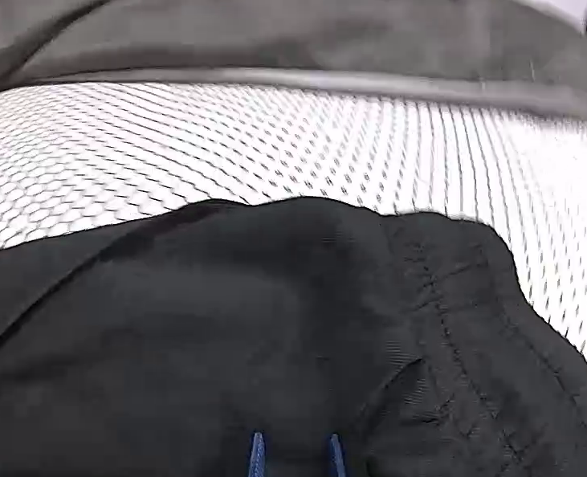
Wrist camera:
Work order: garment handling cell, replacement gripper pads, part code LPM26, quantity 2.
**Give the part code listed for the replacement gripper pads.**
LPM26

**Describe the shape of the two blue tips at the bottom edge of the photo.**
They are narrow and taper towards the top.

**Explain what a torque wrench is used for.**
It is used to tighten a bolt or nut to a specific torque.

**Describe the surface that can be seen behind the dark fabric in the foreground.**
It is a bright white surface with a mesh-like pattern of small dark marks.

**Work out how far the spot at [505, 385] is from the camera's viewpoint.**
13.2cm

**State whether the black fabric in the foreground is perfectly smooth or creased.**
Creased, with some gathers

